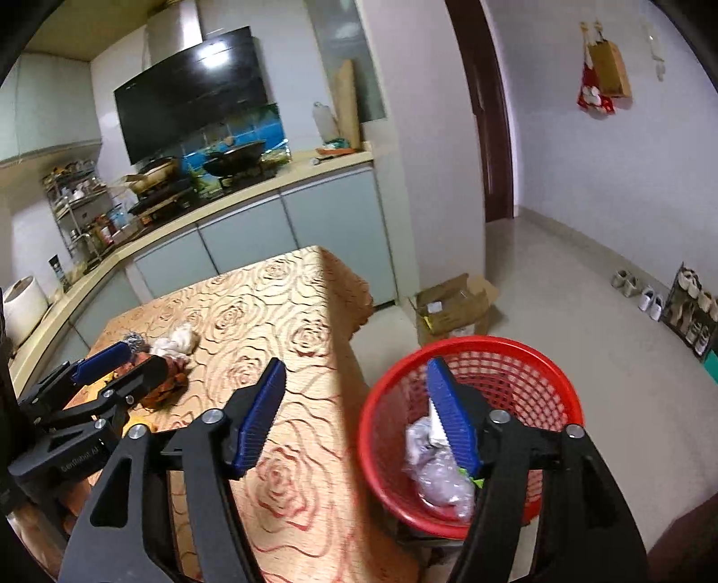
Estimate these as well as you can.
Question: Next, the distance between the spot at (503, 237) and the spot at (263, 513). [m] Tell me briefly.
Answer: Just about 2.04 meters.

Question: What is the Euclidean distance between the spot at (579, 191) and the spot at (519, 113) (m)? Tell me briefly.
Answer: My estimate is 0.74 meters.

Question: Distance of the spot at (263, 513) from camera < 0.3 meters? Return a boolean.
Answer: True

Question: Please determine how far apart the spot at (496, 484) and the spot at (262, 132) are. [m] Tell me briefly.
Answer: approx 1.64 meters

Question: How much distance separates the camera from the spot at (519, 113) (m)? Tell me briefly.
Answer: 1.47 meters, roughly.

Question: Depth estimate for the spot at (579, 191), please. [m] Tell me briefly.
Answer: I'd estimate 1.31 meters.

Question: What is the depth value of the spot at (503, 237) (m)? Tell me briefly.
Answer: The spot at (503, 237) sits about 1.75 meters away.

